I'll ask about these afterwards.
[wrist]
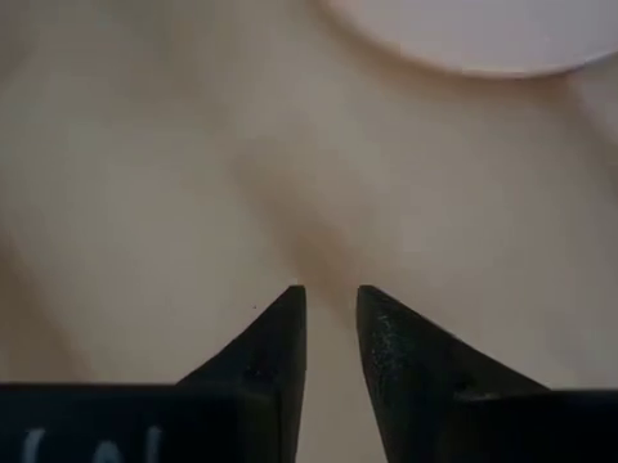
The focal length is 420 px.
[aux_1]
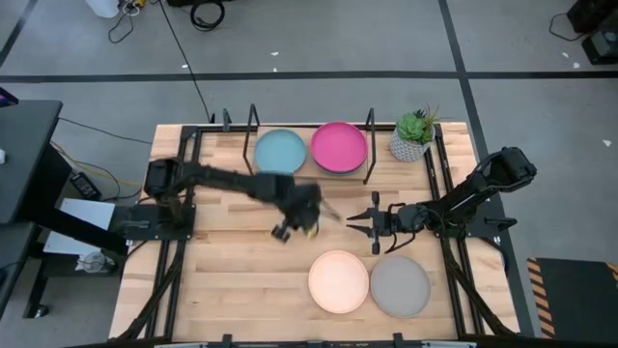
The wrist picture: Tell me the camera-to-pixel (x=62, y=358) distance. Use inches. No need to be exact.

About 7 inches.

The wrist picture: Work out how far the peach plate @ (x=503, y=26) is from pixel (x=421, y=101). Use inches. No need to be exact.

I'd say 2 inches.

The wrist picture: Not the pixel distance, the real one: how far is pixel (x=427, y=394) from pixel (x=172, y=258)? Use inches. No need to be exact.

It comes to 6 inches.

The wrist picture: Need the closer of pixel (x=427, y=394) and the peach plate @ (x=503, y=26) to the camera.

Pixel (x=427, y=394), it seems.

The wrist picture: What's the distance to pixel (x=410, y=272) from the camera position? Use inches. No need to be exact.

Estimated at 7 inches.

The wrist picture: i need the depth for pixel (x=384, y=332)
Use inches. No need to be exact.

Close to 3 inches.

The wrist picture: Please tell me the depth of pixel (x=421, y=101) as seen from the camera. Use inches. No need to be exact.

Approximately 7 inches.

